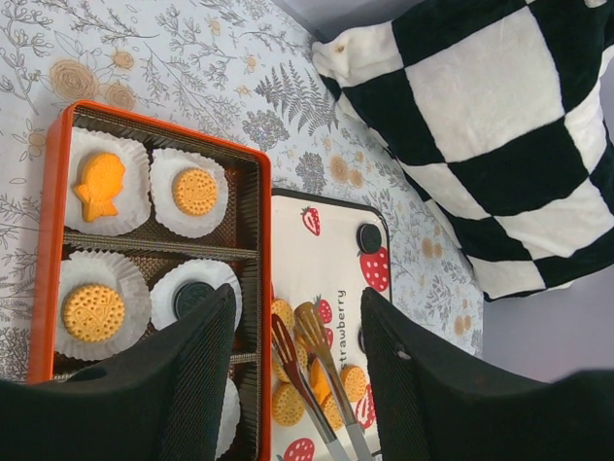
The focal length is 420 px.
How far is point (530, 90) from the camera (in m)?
0.504
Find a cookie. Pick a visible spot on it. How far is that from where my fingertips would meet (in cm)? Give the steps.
Where the fingertips would meet: at (299, 290), depth ~ 14.9 cm
Cookie: at (92, 308), depth ~ 34.7 cm
Forward = object depth - fingertip depth = 34.7 - 14.9 = 19.8 cm
Right of the fingertips ~ -17.5 cm
Down from the fingertips ~ 4.0 cm
Straight-line distance = sqrt(forward**2 + right**2 + down**2) = sqrt(19.8**2 + (-17.5)**2 + 4.0**2) = 26.7 cm
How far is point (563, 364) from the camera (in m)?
0.833
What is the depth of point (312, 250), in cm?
55.4
